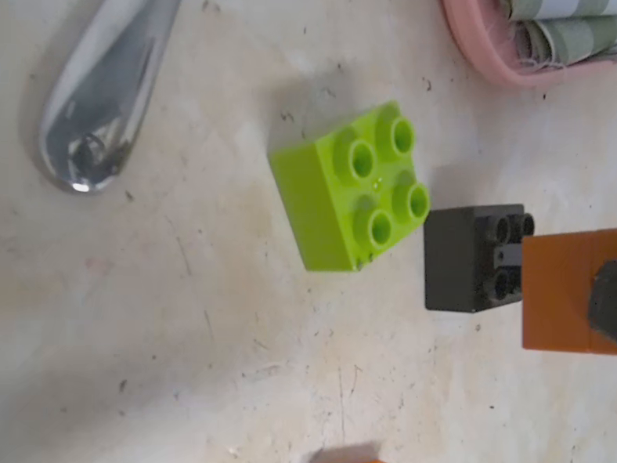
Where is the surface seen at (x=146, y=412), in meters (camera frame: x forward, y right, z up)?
(0.113, -0.037, -0.039)

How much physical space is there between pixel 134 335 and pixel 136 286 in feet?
0.033

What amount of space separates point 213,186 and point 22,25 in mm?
47

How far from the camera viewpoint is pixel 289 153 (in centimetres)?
13.4

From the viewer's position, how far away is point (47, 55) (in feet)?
0.346

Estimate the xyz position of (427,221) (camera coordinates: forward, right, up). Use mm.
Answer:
(180, 39, 1)

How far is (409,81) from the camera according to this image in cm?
17.7

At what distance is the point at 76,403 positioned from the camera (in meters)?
0.103

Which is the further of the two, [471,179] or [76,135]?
[471,179]

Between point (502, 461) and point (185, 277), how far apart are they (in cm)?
16.6

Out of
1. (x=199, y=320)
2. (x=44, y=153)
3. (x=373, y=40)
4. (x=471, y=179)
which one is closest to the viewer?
(x=44, y=153)

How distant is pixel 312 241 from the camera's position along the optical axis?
13.9 cm

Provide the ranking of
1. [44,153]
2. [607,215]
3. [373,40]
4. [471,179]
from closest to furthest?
[44,153]
[373,40]
[471,179]
[607,215]

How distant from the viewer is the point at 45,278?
101 mm

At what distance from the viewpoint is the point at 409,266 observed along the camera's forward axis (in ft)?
0.577

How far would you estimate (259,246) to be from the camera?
0.136 meters

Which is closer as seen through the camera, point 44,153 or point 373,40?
point 44,153

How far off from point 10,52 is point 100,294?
44 millimetres

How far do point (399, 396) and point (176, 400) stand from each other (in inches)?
3.28

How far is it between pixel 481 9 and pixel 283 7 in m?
0.071

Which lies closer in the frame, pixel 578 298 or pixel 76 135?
pixel 76 135

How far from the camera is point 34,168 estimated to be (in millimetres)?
102

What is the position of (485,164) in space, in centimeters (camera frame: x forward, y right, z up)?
(20.5, 6.5, 2.0)
